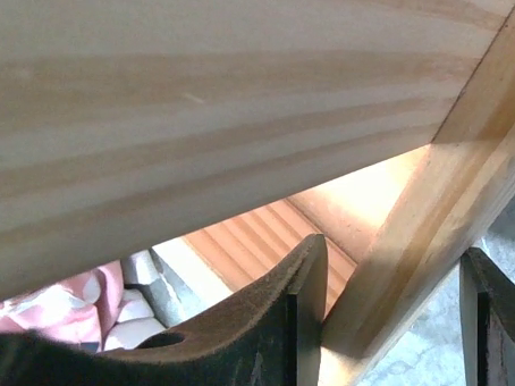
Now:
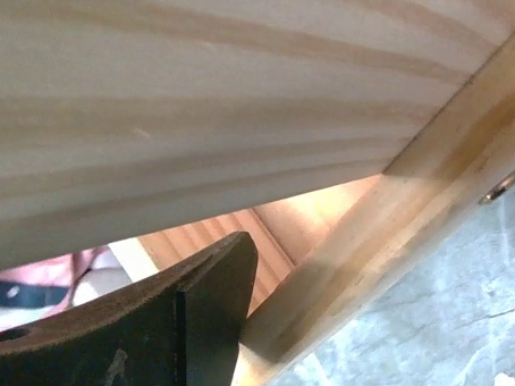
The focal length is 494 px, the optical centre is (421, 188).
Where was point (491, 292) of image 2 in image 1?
hidden
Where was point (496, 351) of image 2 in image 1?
hidden
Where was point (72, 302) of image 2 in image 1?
hidden
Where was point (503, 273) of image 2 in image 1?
hidden
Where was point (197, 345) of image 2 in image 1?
on the gripper
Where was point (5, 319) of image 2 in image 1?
hidden
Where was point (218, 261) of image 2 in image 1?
on the gripper
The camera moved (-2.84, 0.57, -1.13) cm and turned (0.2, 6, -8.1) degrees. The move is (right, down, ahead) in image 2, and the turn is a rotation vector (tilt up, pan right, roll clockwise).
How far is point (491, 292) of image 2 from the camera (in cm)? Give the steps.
In image 1: hidden, so can't triangulate
Depth by eye ≈ 18.3 cm
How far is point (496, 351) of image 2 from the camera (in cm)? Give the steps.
In image 1: hidden, so can't triangulate
Depth by eye ≈ 18.8 cm
